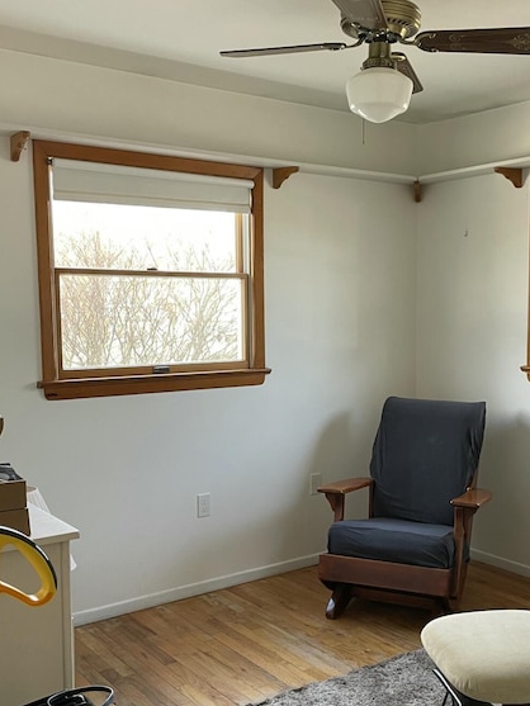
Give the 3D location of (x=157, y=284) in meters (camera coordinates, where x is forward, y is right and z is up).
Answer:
(3.89, -0.52, 0.33)

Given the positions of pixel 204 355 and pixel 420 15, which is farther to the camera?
pixel 204 355

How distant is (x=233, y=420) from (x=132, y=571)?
2.99 ft

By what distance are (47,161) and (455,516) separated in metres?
2.41

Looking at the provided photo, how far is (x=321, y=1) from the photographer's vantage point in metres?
2.91

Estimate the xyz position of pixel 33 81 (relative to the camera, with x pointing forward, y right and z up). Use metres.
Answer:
(3.48, -0.98, 1.15)

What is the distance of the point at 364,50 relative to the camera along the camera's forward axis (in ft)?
11.1

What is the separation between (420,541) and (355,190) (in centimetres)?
208

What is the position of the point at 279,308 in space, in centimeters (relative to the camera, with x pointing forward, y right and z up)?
(427, 8, 24)

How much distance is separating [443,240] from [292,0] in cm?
208

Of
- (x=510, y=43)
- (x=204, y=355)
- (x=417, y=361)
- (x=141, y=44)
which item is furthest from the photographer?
(x=417, y=361)

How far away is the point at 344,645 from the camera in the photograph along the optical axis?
3351mm

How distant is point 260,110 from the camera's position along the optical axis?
415 cm

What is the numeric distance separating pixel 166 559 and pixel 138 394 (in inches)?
33.5

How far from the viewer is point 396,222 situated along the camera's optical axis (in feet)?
15.5

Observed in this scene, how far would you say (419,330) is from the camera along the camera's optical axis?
484cm

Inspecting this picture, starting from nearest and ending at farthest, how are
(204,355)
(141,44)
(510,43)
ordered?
1. (510,43)
2. (141,44)
3. (204,355)

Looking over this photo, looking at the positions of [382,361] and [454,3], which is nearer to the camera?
[454,3]

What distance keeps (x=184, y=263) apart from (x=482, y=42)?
195 cm

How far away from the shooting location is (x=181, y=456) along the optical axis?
3.96m

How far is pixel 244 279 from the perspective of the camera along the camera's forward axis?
4161 millimetres

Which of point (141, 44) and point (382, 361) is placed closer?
point (141, 44)

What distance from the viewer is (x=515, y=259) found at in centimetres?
421
